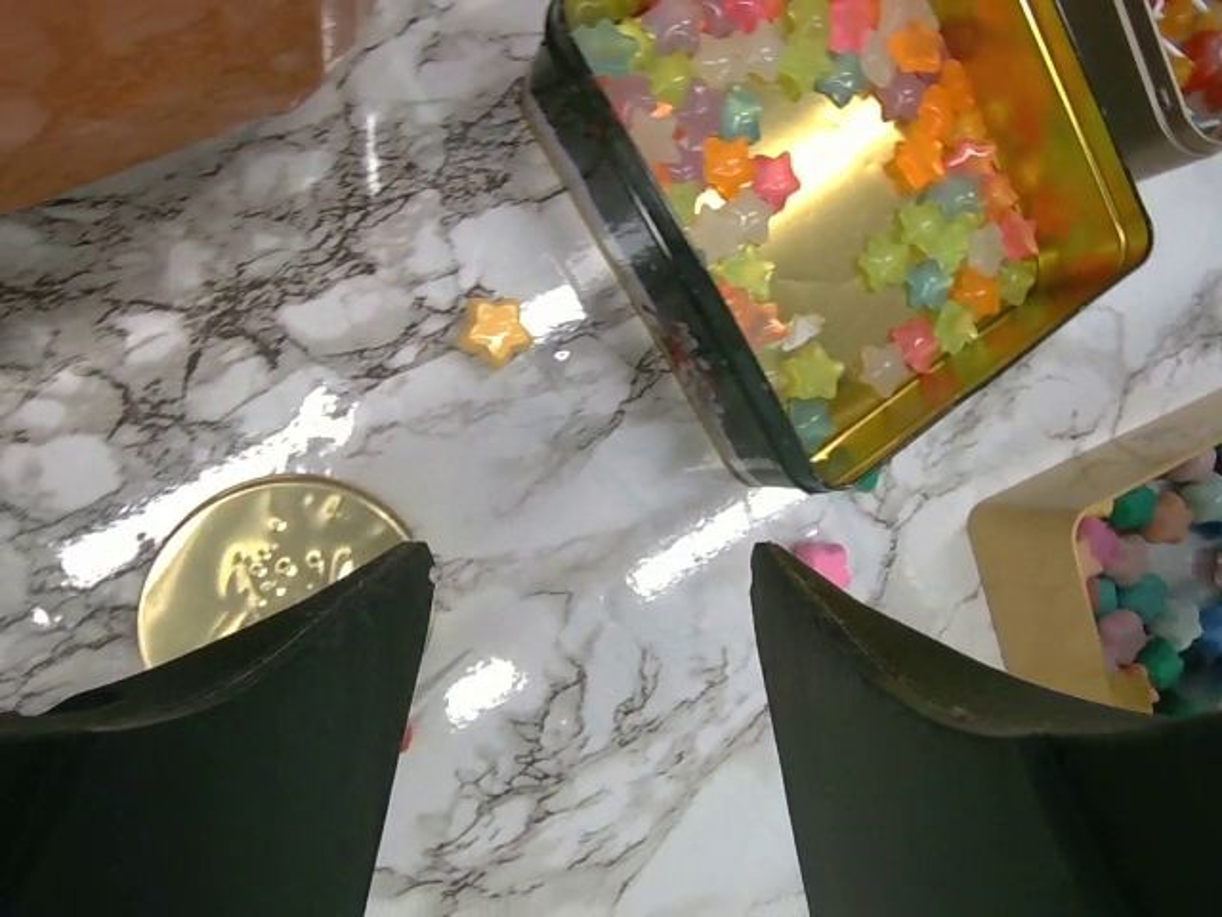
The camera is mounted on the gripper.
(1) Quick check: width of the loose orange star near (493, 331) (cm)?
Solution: Looks like 2.2 cm.
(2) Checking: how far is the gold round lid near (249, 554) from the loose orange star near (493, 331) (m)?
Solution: Somewhere around 0.099 m.
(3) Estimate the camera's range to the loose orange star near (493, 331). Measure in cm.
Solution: I'd say 23.7 cm.
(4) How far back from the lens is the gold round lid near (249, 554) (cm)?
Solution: 22.0 cm, roughly.
